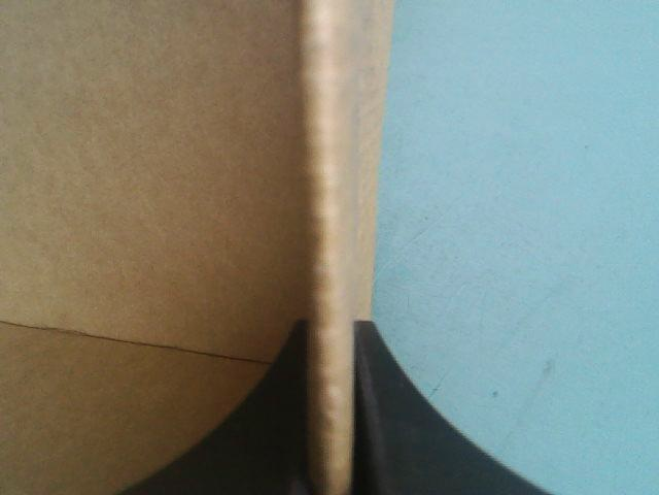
The z-distance from the camera to pixel x=506, y=450 is 317 mm.
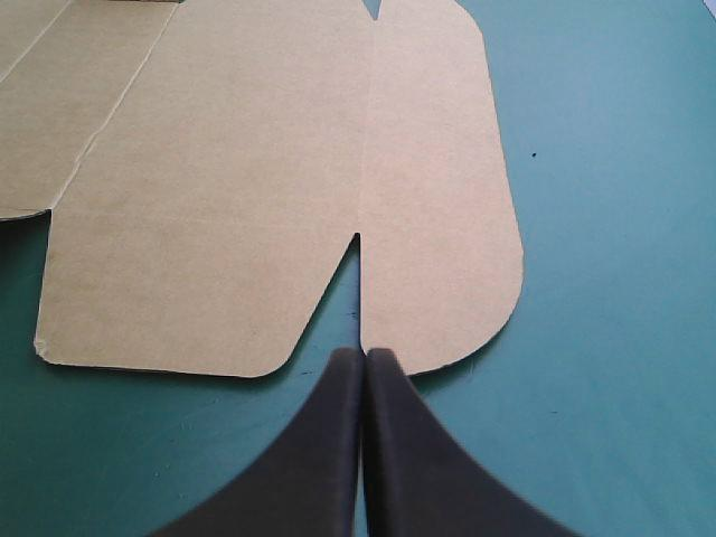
The z-distance from the camera to pixel x=336, y=45 is 492 mm.
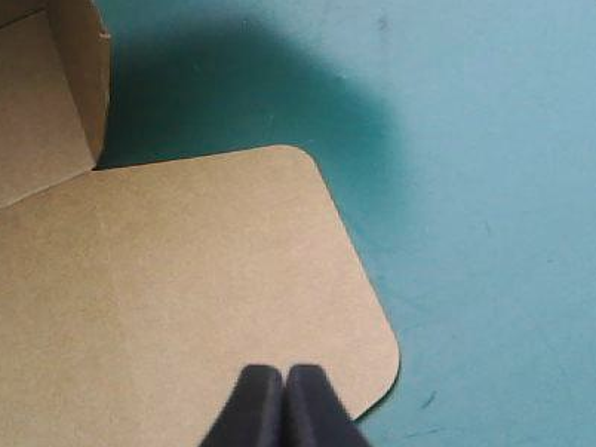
The z-distance from the camera to pixel x=530, y=198 is 292 mm.
